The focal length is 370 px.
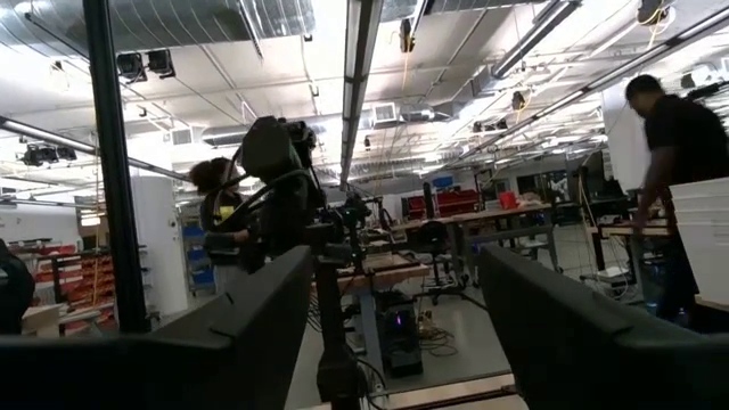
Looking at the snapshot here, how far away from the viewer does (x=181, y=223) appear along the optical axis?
17.544ft

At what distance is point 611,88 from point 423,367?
4120mm

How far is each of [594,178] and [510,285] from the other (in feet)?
13.49

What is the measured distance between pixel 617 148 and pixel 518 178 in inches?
51.63

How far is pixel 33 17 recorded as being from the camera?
7.240 feet

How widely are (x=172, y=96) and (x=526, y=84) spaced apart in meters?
4.62

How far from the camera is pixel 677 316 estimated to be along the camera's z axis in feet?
8.27

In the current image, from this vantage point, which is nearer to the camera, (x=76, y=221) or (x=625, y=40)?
(x=625, y=40)

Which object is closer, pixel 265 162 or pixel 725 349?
pixel 725 349

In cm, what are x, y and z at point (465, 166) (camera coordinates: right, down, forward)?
(158.6, -53.4, 569.7)

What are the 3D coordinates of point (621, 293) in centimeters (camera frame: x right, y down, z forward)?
(226.7, 80.5, 320.1)

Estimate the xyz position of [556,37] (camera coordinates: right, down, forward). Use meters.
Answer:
(2.199, -1.865, 4.149)

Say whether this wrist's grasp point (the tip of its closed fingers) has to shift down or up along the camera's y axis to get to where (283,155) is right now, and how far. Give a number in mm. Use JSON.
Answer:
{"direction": "up", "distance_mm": 72}

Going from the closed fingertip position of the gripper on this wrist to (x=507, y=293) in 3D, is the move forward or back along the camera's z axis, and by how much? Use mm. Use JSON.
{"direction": "back", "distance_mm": 19}

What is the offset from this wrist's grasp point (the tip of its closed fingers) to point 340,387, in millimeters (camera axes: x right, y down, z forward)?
(-52, 319, 556)

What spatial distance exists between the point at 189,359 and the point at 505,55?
4.97m

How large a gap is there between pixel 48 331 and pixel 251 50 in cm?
291.8

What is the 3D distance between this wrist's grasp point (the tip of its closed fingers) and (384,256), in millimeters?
2510

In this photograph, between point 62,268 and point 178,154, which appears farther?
point 178,154

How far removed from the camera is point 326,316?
2.216 ft

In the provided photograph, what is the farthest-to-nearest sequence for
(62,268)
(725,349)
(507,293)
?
(62,268) → (507,293) → (725,349)

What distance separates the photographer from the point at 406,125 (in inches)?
221.21

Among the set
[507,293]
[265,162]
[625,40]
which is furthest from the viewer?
[625,40]

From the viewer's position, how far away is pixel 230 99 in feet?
15.07

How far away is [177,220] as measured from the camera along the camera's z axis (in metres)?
5.26

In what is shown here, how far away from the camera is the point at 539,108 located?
216.22 inches

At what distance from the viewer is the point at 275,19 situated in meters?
2.55
